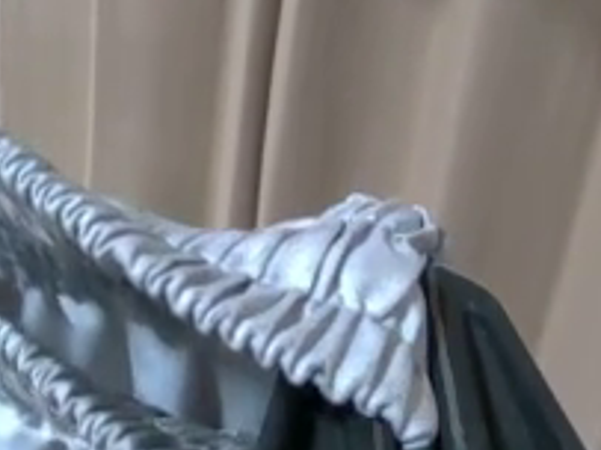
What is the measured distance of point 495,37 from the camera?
71.4 cm

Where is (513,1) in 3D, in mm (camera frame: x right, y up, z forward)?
(153, 158, 705)

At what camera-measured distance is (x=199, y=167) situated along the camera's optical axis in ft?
3.017

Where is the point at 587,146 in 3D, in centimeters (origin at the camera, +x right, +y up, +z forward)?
(21.5, 5.7, 72.5)

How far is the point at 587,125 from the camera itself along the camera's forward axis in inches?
28.45

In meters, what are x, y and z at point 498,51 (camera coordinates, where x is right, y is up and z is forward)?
(0.146, 0.125, 0.720)

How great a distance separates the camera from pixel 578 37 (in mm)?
706

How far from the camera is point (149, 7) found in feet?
3.071

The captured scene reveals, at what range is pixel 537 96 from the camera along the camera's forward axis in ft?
2.417

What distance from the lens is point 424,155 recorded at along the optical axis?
0.771 metres

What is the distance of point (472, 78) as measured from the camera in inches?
28.61

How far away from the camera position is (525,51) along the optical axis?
721 millimetres
